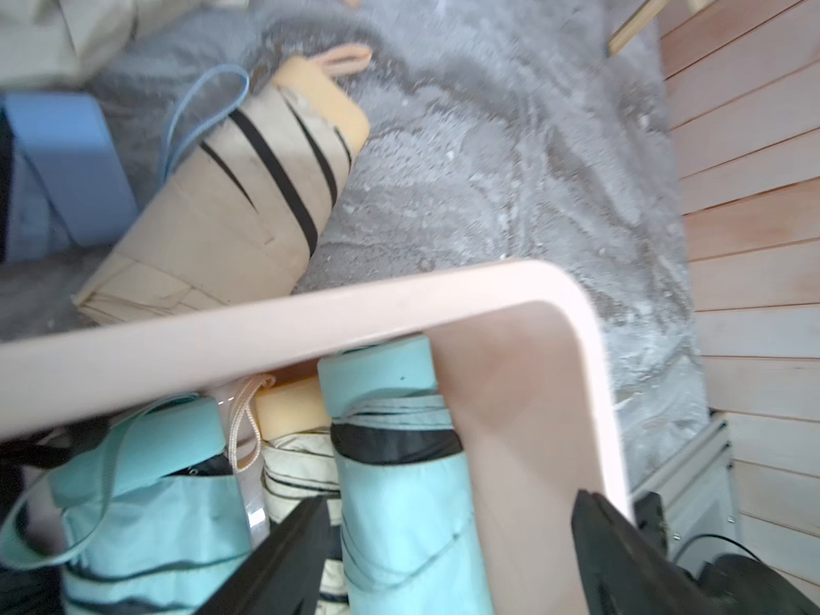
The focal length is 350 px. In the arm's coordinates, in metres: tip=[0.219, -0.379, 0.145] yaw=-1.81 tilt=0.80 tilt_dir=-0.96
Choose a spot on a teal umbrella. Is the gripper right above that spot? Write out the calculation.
Teal umbrella: pixel (401, 531)
Spot straight below the gripper: (383, 462)
Offset right in the picture ≈ 0.007 m
Offset up in the picture ≈ -0.024 m
Picture right, in the arm's axes = (cos(yaw), sin(yaw)) = (cos(-1.81), sin(-1.81)) = (-0.237, -0.972)
Picture up, in the arm's axes = (-sin(yaw), cos(yaw)) = (0.972, -0.237)
Move = offset right * picture right + offset up * picture up = 0.007 * (-0.237, -0.972) + (-0.024) * (0.972, -0.237) = (-0.025, -0.001) m
Goal = tip + move = (0.219, -0.379) + (-0.025, -0.001) = (0.194, -0.380) m
Distance to move = sqrt((-0.025)^2 + (-0.001)^2) = 0.025 m
Lined up (within 0.02 m)? 0.025 >= 0.02, so no
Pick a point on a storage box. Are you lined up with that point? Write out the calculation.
Storage box: pixel (339, 315)
Spot straight below the gripper: (383, 462)
Offset right in the picture ≈ -0.035 m
Offset up in the picture ≈ 0.047 m
Picture right, in the arm's axes = (cos(yaw), sin(yaw)) = (cos(-1.81), sin(-1.81)) = (-0.237, -0.972)
Picture up, in the arm's axes = (-sin(yaw), cos(yaw)) = (0.972, -0.237)
Move = offset right * picture right + offset up * picture up = -0.035 * (-0.237, -0.972) + 0.047 * (0.972, -0.237) = (0.054, 0.023) m
Goal = tip + move = (0.219, -0.379) + (0.054, 0.023) = (0.273, -0.356) m
Distance to move = sqrt(0.054^2 + 0.023^2) = 0.059 m
Lined up (within 0.02 m)? 0.059 >= 0.02, so no
